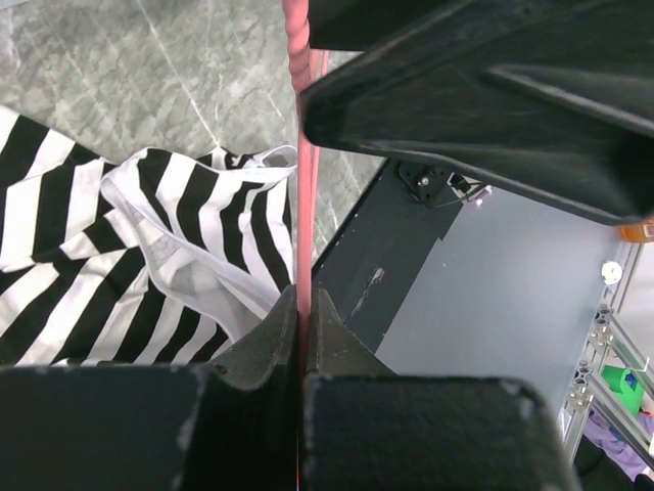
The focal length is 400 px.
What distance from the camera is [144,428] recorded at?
1.22 inches

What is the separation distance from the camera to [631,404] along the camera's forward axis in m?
0.754

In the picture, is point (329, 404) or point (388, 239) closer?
point (329, 404)

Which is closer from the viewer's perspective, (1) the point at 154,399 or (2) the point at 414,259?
(1) the point at 154,399

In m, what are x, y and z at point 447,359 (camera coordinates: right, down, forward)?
(0.159, 0.146, 0.522)

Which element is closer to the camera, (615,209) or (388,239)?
(615,209)

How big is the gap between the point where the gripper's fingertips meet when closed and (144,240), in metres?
0.212

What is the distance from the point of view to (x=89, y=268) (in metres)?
0.302

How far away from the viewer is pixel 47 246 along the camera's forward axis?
29.7 cm

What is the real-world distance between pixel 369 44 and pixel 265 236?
0.275 metres

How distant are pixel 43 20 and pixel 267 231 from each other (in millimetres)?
244

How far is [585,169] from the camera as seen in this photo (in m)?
0.089

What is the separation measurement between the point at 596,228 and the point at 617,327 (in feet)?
0.610

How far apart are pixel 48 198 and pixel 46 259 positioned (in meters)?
0.046

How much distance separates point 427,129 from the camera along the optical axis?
8.1cm

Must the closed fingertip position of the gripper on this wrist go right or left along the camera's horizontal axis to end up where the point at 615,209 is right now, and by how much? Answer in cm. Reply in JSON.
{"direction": "right", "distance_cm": 7.1}

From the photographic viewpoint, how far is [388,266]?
0.477 meters

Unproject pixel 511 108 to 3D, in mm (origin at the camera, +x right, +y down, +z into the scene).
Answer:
(36, -27, 77)

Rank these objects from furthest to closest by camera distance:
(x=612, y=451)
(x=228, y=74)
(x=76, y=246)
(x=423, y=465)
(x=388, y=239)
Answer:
1. (x=612, y=451)
2. (x=388, y=239)
3. (x=228, y=74)
4. (x=76, y=246)
5. (x=423, y=465)

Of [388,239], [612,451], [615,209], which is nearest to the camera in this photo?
[615,209]

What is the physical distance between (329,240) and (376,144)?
0.358 meters

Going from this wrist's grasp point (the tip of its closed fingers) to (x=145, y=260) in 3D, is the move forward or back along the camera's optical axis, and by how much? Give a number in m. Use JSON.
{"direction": "forward", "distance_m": 0.160}

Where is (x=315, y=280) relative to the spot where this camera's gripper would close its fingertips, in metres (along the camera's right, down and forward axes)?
(-0.005, 0.017, 0.279)

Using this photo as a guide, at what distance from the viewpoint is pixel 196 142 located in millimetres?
372

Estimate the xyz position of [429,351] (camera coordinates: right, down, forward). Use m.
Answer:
(0.132, 0.131, 0.506)

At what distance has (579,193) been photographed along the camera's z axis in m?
0.088

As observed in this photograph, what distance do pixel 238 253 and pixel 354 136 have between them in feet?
0.893
